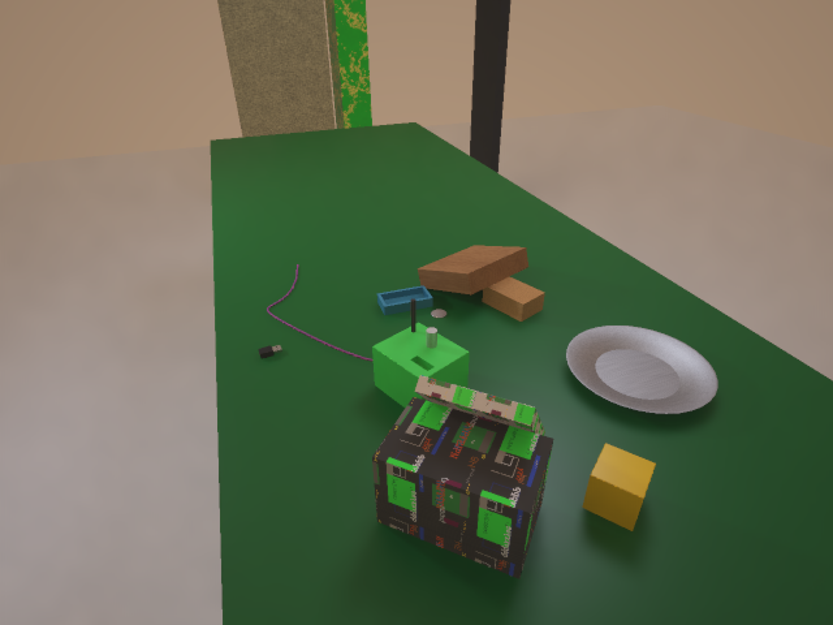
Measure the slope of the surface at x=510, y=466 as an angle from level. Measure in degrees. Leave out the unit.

0

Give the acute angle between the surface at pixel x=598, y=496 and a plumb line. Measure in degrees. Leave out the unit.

0

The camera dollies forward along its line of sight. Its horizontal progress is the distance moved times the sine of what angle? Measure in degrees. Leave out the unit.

58

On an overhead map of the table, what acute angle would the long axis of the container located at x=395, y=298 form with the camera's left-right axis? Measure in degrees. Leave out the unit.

19

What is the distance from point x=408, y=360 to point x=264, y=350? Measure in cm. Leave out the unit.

22.7

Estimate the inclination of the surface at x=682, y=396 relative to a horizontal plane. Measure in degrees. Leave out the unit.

21

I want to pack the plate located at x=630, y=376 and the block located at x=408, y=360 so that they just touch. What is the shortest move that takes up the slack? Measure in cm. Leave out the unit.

13.4

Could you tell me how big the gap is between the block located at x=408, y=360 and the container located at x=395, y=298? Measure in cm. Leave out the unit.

12.5

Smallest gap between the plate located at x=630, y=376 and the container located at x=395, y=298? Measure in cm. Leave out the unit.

22.4

